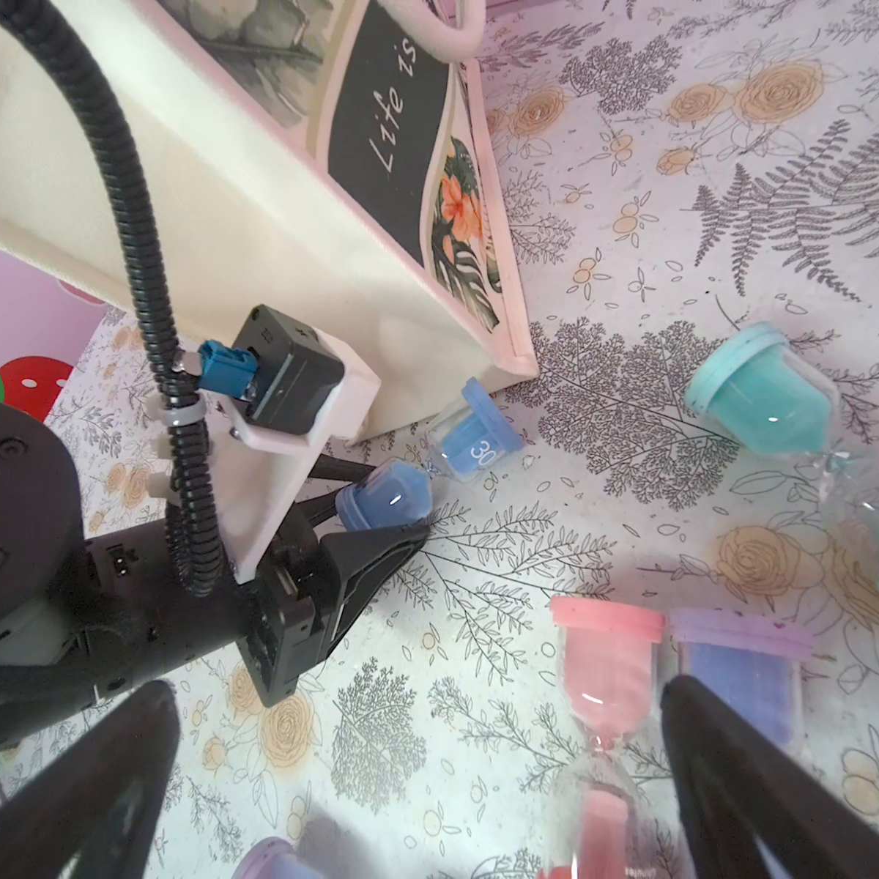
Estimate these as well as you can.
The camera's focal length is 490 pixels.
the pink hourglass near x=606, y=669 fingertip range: 0.120m
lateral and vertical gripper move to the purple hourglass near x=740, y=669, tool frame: right by 0.107m, then down by 0.052m
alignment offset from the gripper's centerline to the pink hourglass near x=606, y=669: right by 0.071m, then down by 0.071m
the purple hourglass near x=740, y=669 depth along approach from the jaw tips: 0.052m
